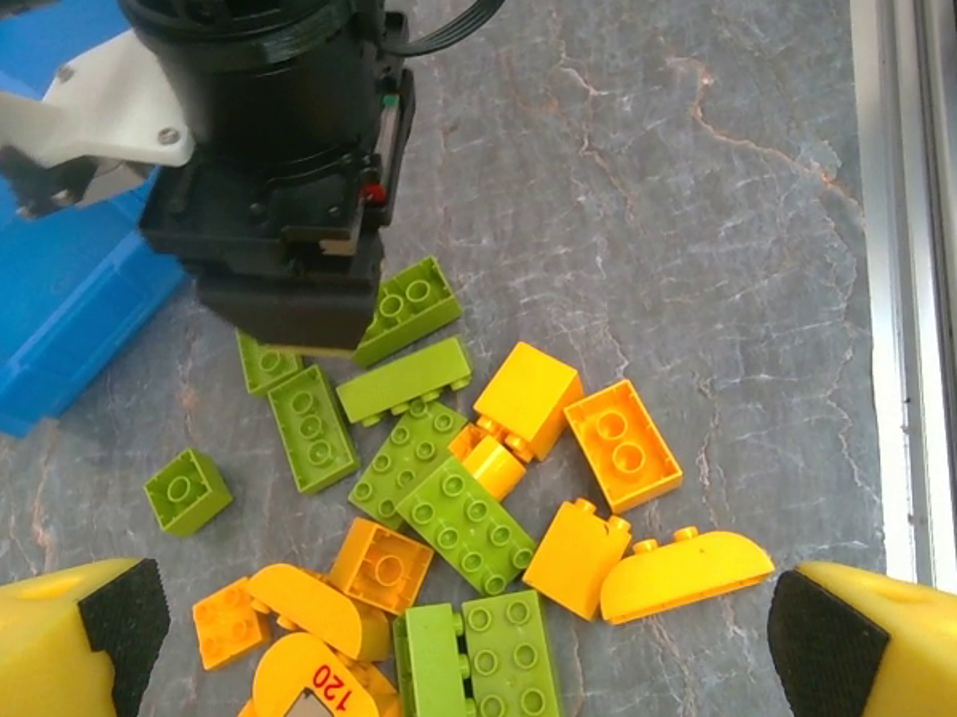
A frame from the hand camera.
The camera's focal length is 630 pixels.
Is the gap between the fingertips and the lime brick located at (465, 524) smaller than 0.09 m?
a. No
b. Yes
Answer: a.
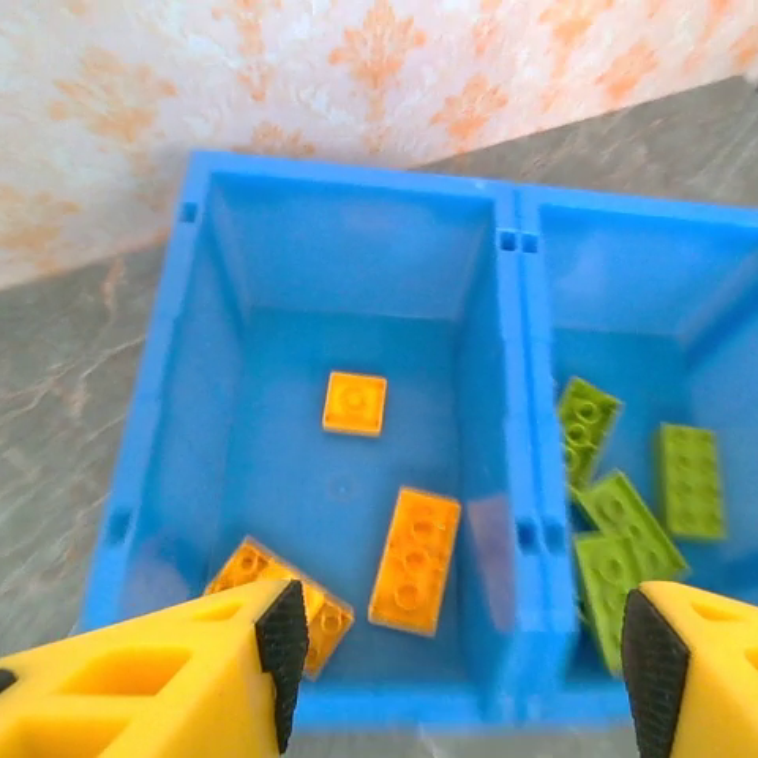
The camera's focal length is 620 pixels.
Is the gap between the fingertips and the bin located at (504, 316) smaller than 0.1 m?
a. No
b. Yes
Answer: a.
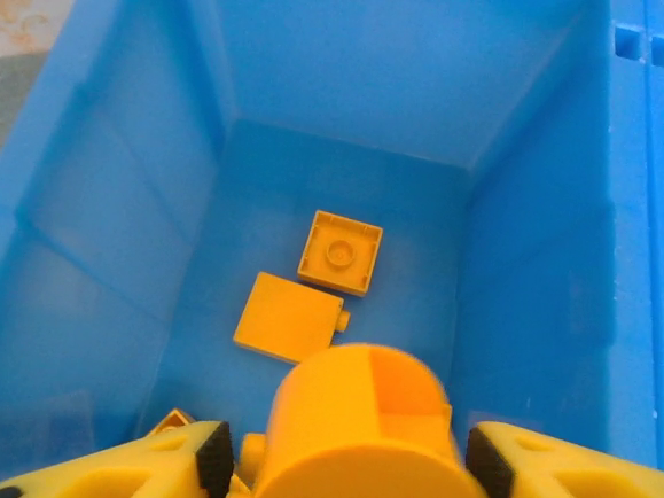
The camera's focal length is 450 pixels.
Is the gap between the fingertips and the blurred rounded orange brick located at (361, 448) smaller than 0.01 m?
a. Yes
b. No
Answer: b.
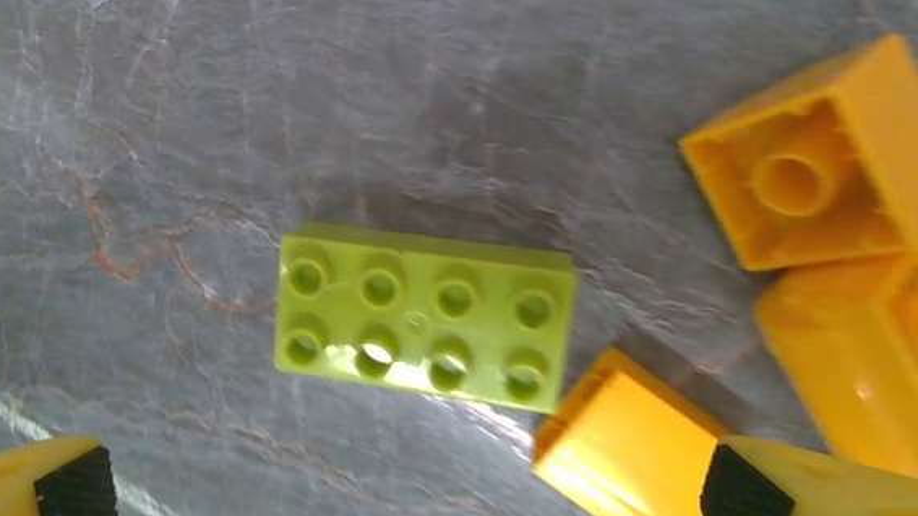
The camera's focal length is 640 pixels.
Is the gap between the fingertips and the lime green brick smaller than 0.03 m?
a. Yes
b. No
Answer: b.
